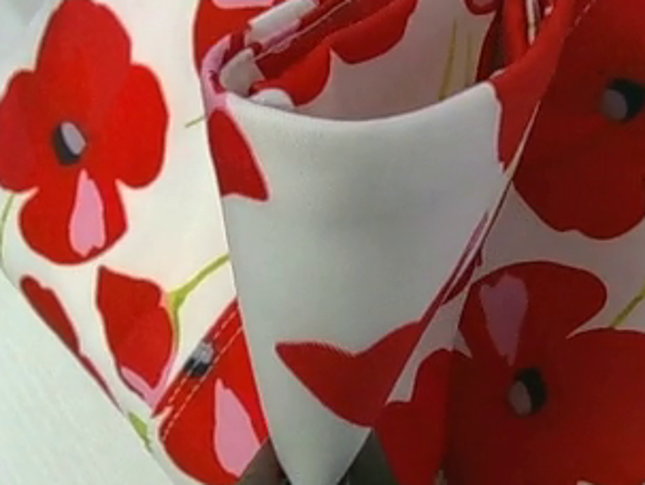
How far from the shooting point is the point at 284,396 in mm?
109

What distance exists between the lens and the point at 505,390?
6.41 inches

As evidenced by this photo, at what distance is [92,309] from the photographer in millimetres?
204

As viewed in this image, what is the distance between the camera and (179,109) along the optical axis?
193 millimetres

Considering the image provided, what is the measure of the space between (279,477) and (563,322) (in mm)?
76

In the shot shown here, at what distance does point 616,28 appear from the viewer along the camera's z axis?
0.157m

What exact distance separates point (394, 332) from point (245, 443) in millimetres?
83

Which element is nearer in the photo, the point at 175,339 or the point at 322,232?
the point at 322,232

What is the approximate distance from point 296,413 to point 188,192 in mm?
93

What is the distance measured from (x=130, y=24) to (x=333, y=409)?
4.95 inches

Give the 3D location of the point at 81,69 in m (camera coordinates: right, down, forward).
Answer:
(-0.057, -0.041, 0.207)

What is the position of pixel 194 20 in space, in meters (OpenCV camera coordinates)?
(-0.028, -0.049, 0.193)

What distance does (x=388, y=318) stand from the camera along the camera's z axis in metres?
0.104

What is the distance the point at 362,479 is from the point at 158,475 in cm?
14.4

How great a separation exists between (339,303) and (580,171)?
0.077 metres

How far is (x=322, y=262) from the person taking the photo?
99 millimetres

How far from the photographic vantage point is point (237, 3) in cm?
18.9

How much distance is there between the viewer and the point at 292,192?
9.5cm

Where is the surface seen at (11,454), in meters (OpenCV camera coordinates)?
(-0.096, 0.066, 0.258)
